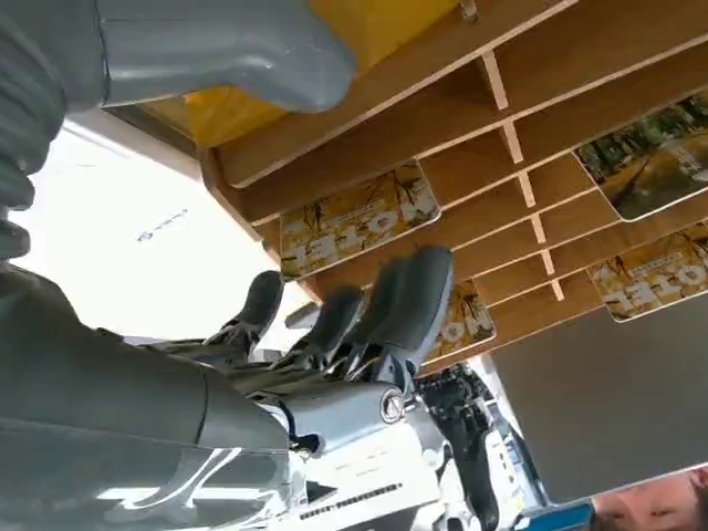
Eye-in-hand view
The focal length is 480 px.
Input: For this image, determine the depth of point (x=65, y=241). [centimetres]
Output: 25.5
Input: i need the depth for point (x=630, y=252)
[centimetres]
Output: 22.5
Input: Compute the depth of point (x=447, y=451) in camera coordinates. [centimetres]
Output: 185.9
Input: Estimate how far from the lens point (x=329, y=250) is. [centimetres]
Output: 15.9
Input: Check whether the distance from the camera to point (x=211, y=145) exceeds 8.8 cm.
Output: Yes.
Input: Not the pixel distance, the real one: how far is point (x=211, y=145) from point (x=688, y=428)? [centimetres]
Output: 32.2
